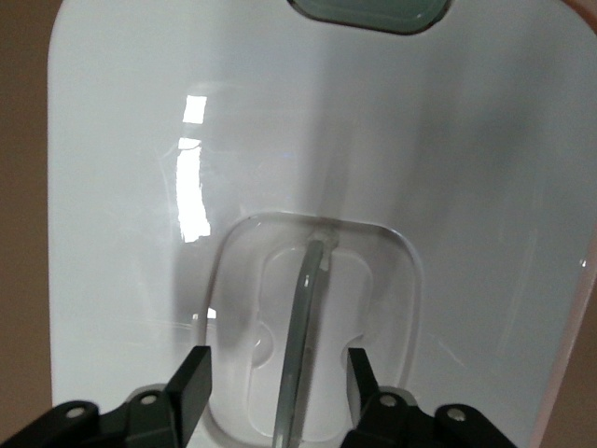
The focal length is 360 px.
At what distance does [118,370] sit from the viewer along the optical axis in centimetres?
19.9

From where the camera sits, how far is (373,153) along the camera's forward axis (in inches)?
6.98

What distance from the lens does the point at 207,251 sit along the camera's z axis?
0.18 meters

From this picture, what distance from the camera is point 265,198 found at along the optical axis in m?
0.18

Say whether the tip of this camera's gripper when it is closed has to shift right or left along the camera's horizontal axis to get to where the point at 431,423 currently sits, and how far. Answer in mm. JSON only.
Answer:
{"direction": "right", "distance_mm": 50}

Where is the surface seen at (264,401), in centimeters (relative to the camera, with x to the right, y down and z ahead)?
(-2.1, 9.7, 20.0)

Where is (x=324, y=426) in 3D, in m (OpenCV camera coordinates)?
(0.013, 0.115, 0.209)

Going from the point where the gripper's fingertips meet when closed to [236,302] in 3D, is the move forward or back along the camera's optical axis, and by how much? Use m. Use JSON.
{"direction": "forward", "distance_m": 0.026}

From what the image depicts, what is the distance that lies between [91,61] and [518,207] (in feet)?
0.72

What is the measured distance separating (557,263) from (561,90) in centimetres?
9.0

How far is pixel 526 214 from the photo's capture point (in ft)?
0.61

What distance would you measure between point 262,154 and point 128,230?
7.8 cm

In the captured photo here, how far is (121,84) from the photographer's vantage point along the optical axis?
16.6cm

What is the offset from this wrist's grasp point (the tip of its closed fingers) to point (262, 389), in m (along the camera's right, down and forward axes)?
(-0.011, 0.027, 0.035)

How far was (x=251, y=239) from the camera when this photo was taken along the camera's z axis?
185 millimetres

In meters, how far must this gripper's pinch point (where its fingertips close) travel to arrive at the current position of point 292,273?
0.04

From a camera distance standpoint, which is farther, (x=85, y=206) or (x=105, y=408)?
(x=105, y=408)

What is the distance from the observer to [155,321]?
0.19 m

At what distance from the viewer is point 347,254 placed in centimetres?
18.8

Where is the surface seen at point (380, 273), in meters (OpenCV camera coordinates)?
(0.042, 0.024, 0.191)

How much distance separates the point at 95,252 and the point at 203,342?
0.07 meters

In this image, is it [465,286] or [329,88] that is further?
[465,286]

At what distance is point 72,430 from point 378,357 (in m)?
0.15

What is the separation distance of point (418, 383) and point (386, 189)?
0.11m
